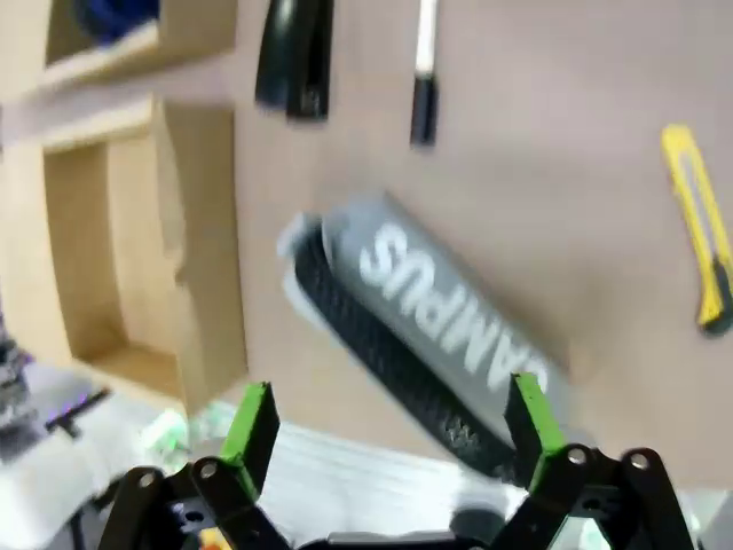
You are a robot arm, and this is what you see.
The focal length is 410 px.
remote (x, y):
No remote visible.
